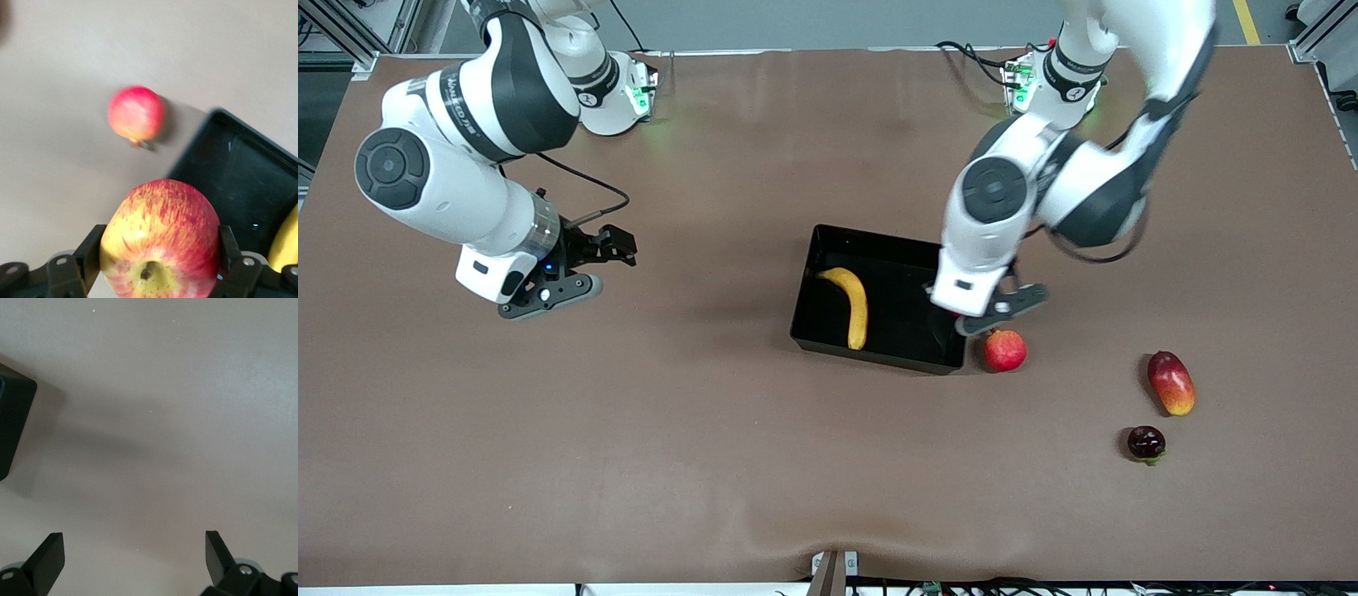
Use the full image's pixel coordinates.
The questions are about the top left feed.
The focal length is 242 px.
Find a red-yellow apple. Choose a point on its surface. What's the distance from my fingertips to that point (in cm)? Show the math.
Where the fingertips would meet: at (162, 242), depth ≈ 16.4 cm
Red-yellow apple: at (159, 238), depth ≈ 12.0 cm
Forward = object depth - fingertip depth = 12.0 - 16.4 = -4.4 cm
Right of the fingertips ≈ 0.2 cm
Down from the fingertips ≈ -1.9 cm
Straight-line distance = sqrt(forward^2 + right^2 + down^2) = sqrt((-4.4)^2 + 0.2^2 + (-1.9)^2) = 4.8 cm
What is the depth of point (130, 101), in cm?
31.5
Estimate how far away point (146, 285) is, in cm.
12.9
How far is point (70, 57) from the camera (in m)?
0.39
